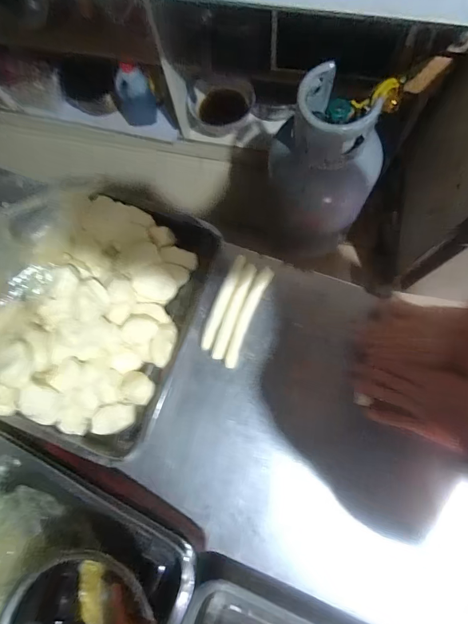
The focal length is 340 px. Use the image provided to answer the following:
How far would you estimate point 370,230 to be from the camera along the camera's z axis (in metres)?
1.321

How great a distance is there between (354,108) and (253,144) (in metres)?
0.590

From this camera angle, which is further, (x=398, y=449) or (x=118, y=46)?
(x=118, y=46)

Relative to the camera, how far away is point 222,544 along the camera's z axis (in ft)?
1.572

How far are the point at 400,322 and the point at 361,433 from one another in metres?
0.170

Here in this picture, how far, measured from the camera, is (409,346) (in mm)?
490

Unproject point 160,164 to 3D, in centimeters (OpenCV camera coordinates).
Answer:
(-33.2, -66.8, 154.4)

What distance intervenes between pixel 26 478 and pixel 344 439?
0.455 m

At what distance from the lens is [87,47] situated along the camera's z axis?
111.1cm

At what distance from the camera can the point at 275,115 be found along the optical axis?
1318mm

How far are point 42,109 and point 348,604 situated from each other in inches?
70.75

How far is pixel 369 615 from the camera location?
45.6 centimetres

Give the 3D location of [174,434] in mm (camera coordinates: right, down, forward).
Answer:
(-88, 182, 510)

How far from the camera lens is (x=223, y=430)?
509mm

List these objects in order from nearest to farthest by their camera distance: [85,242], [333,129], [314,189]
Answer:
1. [85,242]
2. [333,129]
3. [314,189]

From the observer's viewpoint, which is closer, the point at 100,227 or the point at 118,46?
the point at 100,227

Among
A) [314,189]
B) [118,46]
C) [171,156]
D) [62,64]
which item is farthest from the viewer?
[171,156]

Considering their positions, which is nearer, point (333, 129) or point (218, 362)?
point (218, 362)

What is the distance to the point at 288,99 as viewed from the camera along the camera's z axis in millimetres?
1257

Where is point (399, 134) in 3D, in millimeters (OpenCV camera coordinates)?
(556, -598, 1151)

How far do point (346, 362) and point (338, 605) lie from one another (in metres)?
0.320

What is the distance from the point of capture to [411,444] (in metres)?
0.457

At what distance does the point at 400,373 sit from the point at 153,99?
4.368 feet
